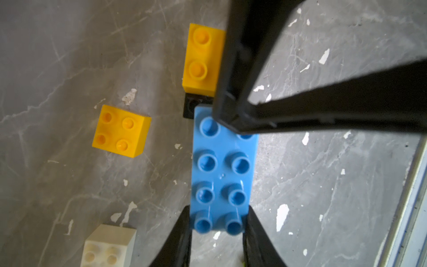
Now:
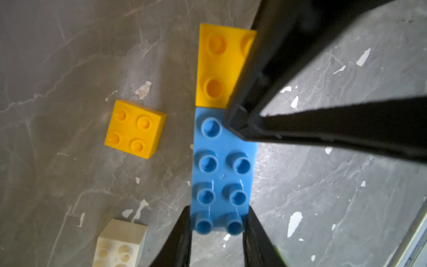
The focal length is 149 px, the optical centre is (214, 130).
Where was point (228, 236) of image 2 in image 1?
[218, 235]
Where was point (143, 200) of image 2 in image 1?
[131, 202]
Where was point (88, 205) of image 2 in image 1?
[76, 212]
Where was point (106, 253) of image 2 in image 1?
[93, 256]
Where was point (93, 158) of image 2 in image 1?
[82, 163]
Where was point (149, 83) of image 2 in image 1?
[135, 90]
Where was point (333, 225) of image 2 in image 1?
[320, 215]
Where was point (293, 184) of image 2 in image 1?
[276, 176]
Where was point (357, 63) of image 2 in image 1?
[320, 61]
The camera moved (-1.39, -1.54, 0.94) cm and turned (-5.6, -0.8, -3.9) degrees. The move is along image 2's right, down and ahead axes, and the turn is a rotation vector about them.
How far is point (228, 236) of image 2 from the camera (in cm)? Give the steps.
Match in image 1: (218, 235)
Lens distortion: small, but non-square pixels can throw off triangulation
Depth by eye ≈ 14.3 cm
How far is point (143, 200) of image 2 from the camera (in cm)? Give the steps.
Match in image 1: (131, 202)
Lens distortion: small
With the camera's turn undone = (131, 202) rotated by (5.6, 0.8, 3.9) degrees = (133, 179)
Shift in y = 179 − 200 = -21 px
Pixels from centre = 179 − 130 = 49 px
Depth = (focal length × move down − pixels from centre × move ahead) / shift = (149 × (-1.54) − 49 × 0.94) / (-21) = (-229.46 − 46.06) / (-21) = -275.52 / (-21) = 13.1 cm
